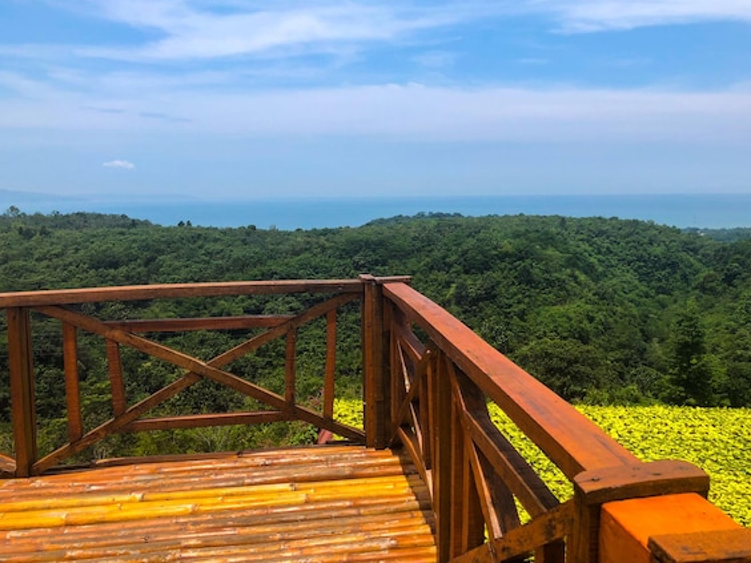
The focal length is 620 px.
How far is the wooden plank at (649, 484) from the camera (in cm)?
92.8
